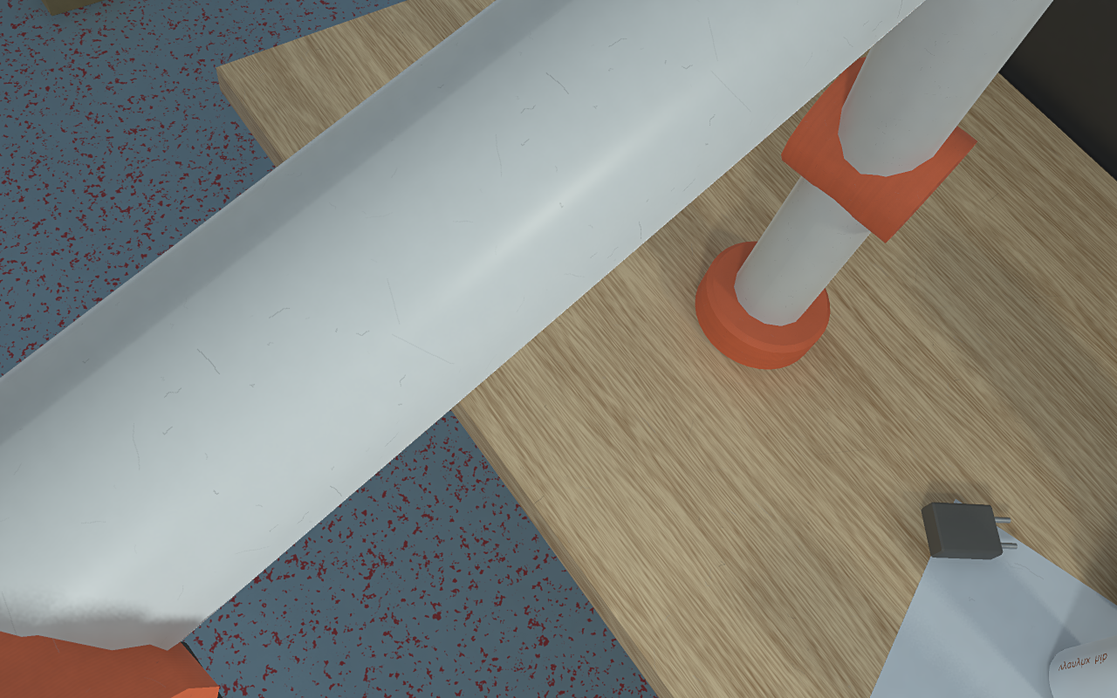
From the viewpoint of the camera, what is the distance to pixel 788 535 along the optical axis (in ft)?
2.056

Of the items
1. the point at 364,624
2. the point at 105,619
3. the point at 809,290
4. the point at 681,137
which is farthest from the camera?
the point at 364,624

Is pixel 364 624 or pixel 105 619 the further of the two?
pixel 364 624

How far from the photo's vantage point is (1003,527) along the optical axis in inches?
26.03

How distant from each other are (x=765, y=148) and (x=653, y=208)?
0.660 metres

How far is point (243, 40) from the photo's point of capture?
157.8 cm

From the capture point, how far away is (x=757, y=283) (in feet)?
2.104

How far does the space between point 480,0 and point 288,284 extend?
0.735m

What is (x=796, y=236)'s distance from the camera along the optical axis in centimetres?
58.6

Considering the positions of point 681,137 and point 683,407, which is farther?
point 683,407

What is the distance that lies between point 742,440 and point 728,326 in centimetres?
8.3

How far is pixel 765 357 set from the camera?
0.666m

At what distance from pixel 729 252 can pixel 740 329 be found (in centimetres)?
6.7

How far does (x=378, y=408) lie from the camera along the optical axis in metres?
0.157

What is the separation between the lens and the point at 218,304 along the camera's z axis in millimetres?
148

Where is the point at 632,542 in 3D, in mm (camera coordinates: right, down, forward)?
(49, 129, 603)

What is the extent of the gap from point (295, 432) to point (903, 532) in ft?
1.915

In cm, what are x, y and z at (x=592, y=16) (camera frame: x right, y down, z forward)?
(0.6, -6.0, 16.3)

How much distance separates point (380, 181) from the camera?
15.4 cm

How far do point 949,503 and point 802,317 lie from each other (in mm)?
167

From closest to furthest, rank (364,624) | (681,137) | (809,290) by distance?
(681,137) → (809,290) → (364,624)

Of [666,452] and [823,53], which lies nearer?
[823,53]

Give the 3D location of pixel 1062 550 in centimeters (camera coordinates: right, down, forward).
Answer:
(36.8, 14.7, 66.1)
